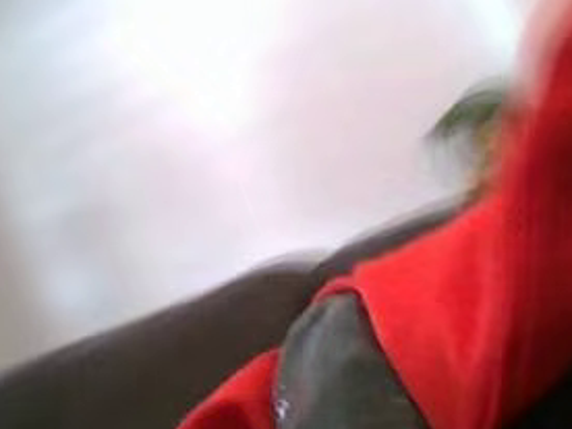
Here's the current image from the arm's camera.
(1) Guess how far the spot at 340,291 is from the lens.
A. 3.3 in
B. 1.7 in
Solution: A
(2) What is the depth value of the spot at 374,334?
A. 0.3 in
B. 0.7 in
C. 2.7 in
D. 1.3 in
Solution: C
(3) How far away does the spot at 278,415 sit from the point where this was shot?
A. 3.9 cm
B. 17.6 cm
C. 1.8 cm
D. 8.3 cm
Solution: D
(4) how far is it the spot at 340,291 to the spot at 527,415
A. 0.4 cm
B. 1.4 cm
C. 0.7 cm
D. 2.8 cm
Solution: D
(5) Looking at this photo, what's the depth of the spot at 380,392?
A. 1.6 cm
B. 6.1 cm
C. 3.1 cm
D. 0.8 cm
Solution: B
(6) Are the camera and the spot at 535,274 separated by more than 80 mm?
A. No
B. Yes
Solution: A
